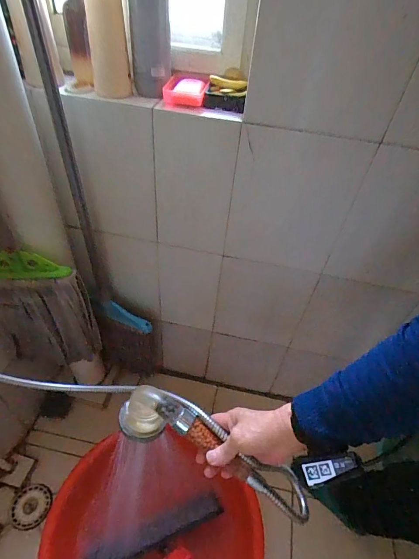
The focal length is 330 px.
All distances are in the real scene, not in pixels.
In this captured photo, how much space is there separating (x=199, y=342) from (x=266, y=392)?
0.342 m

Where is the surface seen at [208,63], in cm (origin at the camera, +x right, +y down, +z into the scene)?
(-0.1, -48.0, 73.0)

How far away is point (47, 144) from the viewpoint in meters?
0.633

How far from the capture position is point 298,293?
0.876 m

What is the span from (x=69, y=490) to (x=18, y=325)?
443mm

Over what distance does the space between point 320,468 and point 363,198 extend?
1.643 feet

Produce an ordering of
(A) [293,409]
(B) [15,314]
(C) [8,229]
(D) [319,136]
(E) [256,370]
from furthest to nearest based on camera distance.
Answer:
(E) [256,370]
(B) [15,314]
(C) [8,229]
(D) [319,136]
(A) [293,409]

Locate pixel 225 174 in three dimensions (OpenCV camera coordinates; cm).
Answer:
(3.4, -22.3, 69.9)

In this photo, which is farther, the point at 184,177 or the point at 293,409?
the point at 184,177

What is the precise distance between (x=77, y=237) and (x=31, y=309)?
202mm

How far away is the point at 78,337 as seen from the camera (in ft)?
2.809

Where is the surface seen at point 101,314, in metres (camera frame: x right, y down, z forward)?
(-0.311, 0.101, 0.945)

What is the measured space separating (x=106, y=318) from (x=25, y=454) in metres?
0.484

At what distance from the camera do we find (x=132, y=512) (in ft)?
2.814

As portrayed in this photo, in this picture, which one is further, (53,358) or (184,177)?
(53,358)

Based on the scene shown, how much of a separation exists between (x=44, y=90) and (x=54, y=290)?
1.304ft

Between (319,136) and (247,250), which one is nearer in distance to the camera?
(319,136)

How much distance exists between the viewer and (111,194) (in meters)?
0.749

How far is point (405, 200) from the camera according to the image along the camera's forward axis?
63.6 centimetres

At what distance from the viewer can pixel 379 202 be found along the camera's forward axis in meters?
0.651

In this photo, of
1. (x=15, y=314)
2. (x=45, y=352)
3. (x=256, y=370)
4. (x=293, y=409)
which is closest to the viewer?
(x=293, y=409)

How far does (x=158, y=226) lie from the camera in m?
0.799

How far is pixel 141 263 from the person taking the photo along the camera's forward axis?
0.897 metres
